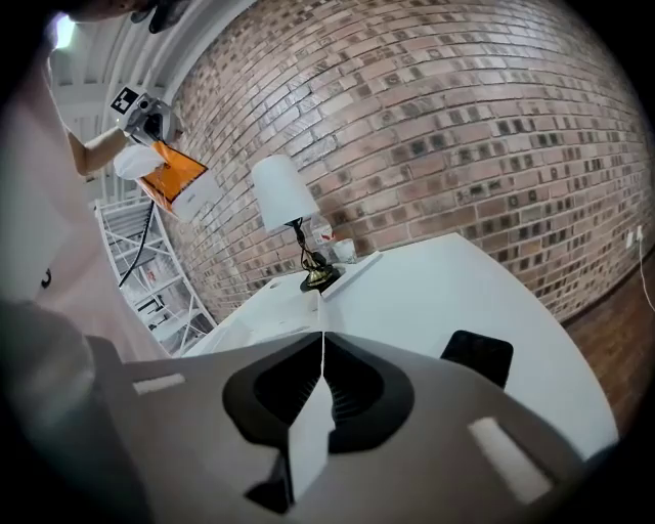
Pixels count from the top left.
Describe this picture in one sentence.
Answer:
A wide-angle view from a gripper shows a white table with a lamp and a dark phone-like object in front of a brick wall, while a person at the left is near another device and an orange and white item.
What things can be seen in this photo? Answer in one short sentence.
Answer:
There is a lamp, a white table, a black phone-like object, a clear bottle, a brick wall, a white metal shelf, an orange and white item and part of a person.
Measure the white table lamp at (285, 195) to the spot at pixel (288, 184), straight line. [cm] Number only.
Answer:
3.8
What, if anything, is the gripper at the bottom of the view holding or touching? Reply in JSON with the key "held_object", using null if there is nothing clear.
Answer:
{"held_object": null}
